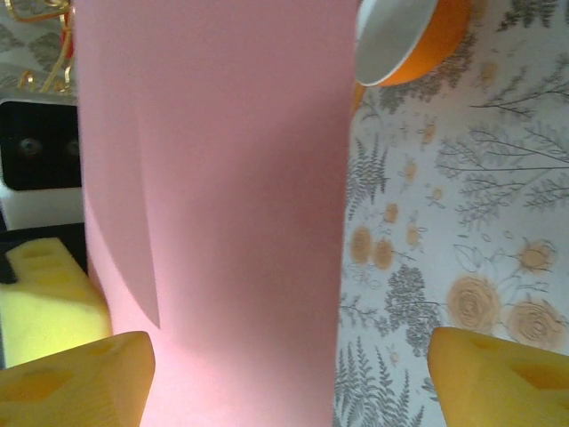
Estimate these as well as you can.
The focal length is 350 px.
depth of point x=164, y=283 (cm): 9.2
camera depth of point x=42, y=286 (cm): 11.9
range to point x=492, y=24 (cm): 24.7
viewer distance to point x=395, y=303 (cm): 30.3
point x=395, y=303–point x=164, y=283 distance (cm): 25.4
point x=436, y=397 depth (cm): 24.7
